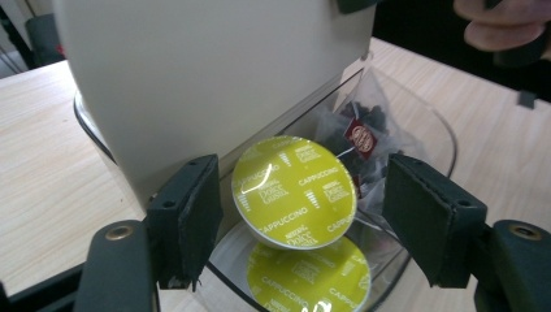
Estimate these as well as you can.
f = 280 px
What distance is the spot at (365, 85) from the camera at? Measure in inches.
Around 7.4 inches
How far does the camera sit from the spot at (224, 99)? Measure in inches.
Around 4.1 inches
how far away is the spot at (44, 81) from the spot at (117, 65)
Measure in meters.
Around 0.393 meters
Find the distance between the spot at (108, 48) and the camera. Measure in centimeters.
Around 6.8 centimeters
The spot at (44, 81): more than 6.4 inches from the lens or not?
Yes
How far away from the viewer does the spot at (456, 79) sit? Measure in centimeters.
Around 42.1 centimeters
